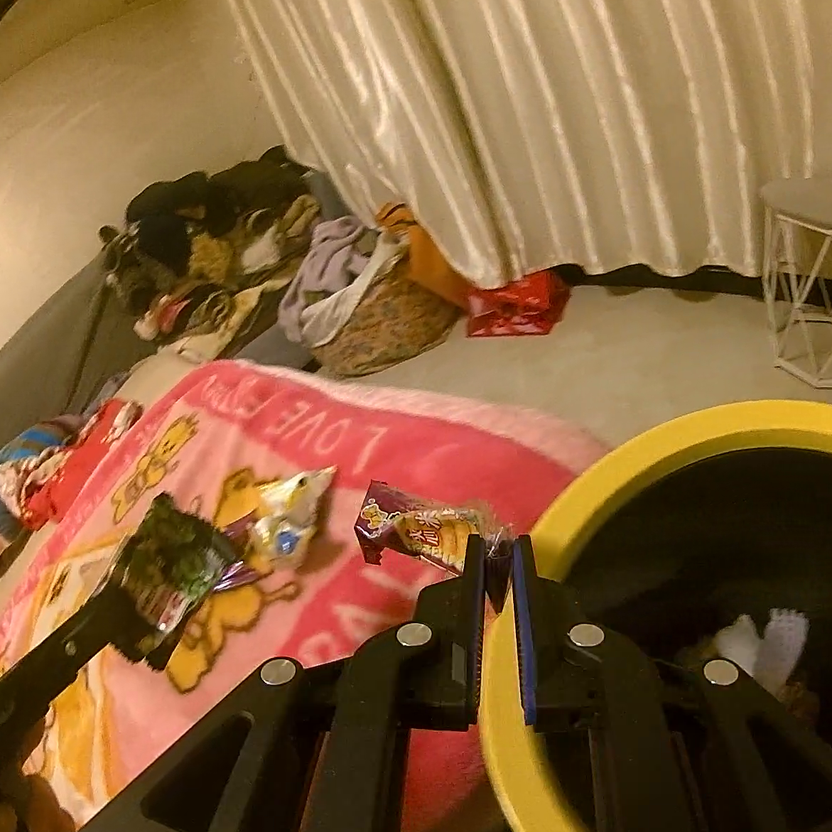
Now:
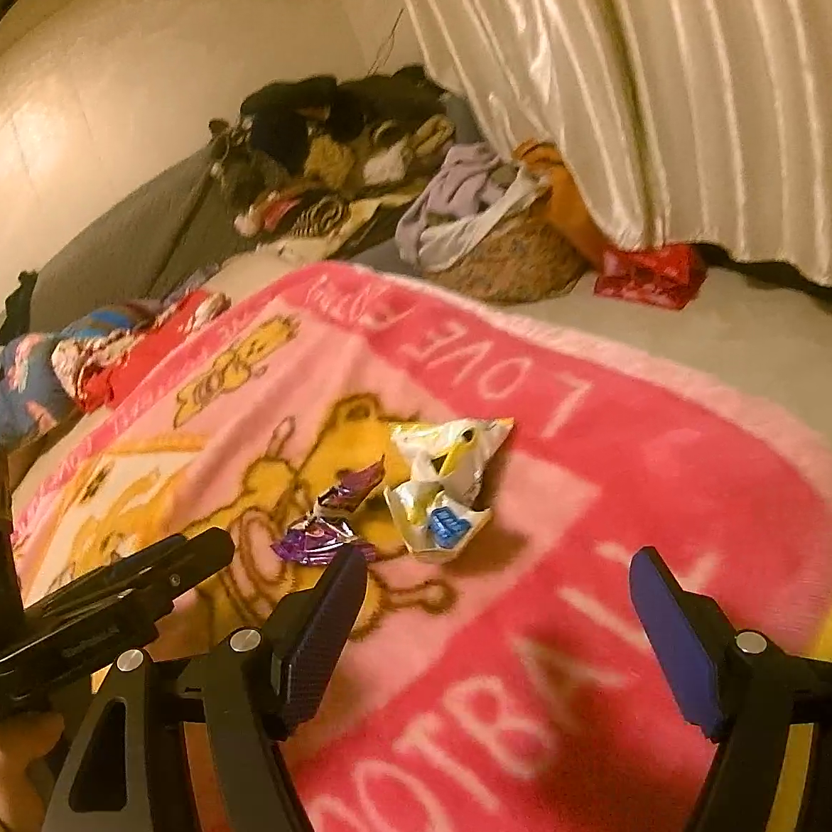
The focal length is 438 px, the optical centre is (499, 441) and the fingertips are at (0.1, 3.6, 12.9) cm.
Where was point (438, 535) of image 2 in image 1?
[283, 549]
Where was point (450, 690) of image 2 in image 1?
[302, 646]
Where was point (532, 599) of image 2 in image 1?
[346, 580]
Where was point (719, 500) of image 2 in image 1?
[466, 488]
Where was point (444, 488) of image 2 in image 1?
[286, 519]
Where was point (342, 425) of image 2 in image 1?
[230, 495]
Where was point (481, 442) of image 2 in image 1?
[311, 485]
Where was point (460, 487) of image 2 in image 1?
[299, 518]
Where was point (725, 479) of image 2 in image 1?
[473, 473]
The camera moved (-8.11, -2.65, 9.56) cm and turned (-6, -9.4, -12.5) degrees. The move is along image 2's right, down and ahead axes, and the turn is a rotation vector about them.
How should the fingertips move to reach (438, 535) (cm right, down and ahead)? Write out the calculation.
Same point in image 1: (283, 549)
Lens distortion: too large to triangulate
Depth by eye: about 18.9 cm
Right of the camera = (x - centre x) * depth / focal length = (438 - 499) * 18.9 / 438 = -2.6 cm
Down from the camera = (y - centre y) * depth / focal length = (535 - 441) * 18.9 / 438 = 4.1 cm
From the fingertips = (right, down, depth) - fingertips = (-2.6, 4.1, 18.9) - (0.1, 3.6, 12.9) = (-2.7, 0.5, 6.0) cm
Would the fingertips close on that exact spot? no
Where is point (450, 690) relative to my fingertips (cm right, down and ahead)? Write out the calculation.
Same point in image 1: (302, 646)
Lens distortion: significant, but it mostly cancels in the depth
Without the rotation = (302, 646) rotated by (6, 9.4, 12.5) degrees = (358, 547)
Parallax in y = 547 - 690 = -143 px
Pixels from centre = 547 - 441 = 106 px
Depth = (focal length * move down - pixels from centre * move ahead) / parallax = (438 * (-2.65) - 106 * 9.56) / (-143) = (-1160.7 - 1013.36) / (-143) = -2174.06 / (-143) = 15.2 cm
Right of the camera: about -2.0 cm
Down from the camera: about 9.8 cm
From the fingertips = (right, down, depth) - fingertips = (-2.0, 9.8, 15.2) - (0.1, 3.6, 12.9) = (-2.1, 6.2, 2.3) cm
Would the fingertips close on that exact spot? no
